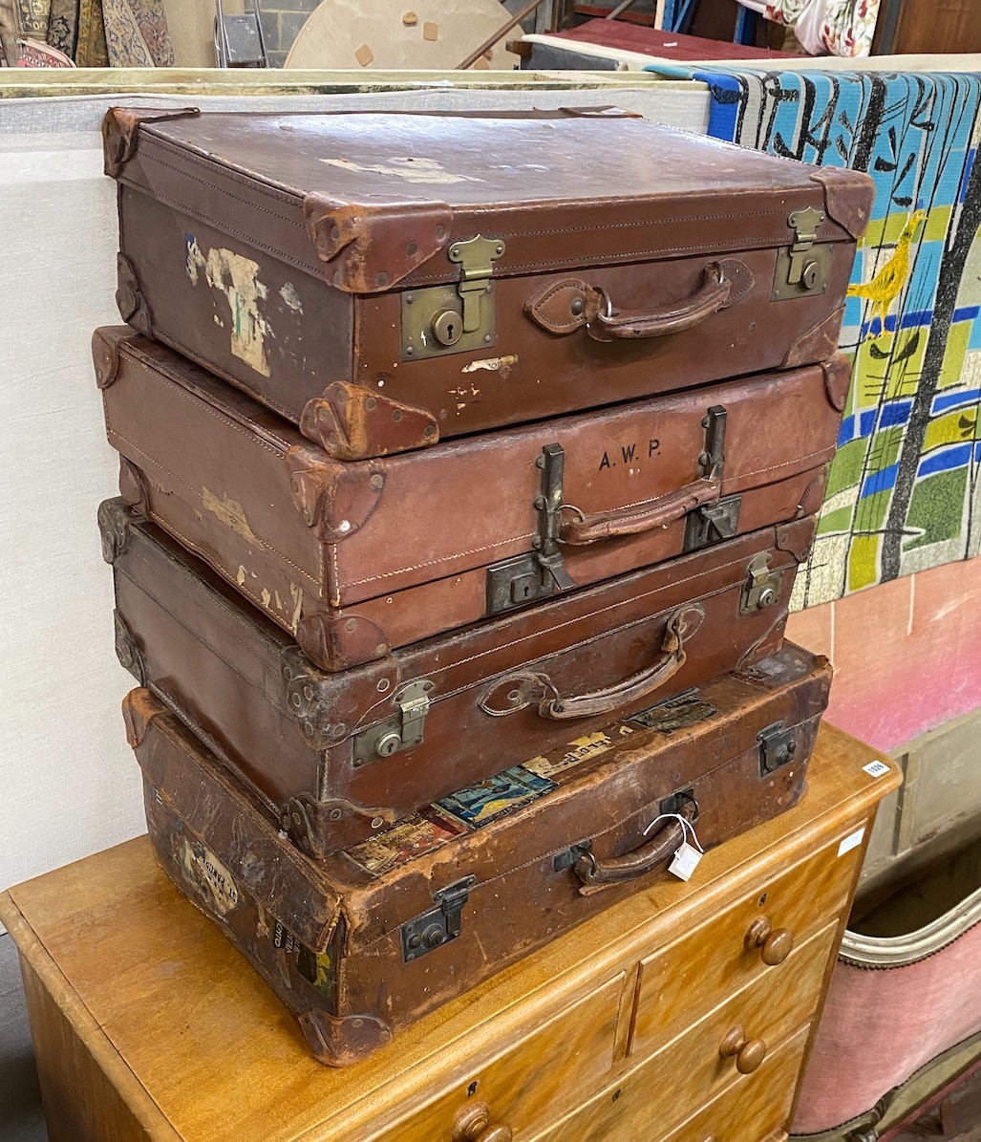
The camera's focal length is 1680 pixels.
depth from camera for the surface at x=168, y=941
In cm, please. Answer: Around 153.4 centimetres
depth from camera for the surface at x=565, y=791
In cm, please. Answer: Around 148.6 centimetres
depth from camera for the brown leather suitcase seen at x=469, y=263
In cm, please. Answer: Around 123.2 centimetres
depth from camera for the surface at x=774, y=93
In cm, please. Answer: Around 182.3 centimetres
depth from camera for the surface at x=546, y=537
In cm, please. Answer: Around 139.2 centimetres
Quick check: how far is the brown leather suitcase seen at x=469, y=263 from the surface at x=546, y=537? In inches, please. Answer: Around 10.3 inches
